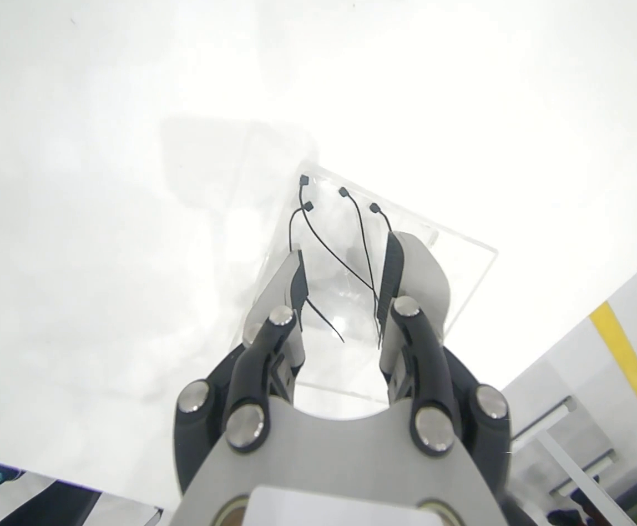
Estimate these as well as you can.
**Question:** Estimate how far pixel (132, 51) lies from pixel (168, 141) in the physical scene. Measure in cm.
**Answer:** 3.4 cm

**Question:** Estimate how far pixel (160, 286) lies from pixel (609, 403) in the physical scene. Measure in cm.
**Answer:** 215.3 cm

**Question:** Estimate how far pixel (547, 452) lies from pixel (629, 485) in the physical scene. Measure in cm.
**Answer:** 104.9 cm

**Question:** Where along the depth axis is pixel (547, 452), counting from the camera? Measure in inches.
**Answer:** 51.7 in

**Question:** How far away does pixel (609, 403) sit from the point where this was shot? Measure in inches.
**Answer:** 48.9 in

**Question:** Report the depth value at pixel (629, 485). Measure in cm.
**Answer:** 156.1 cm

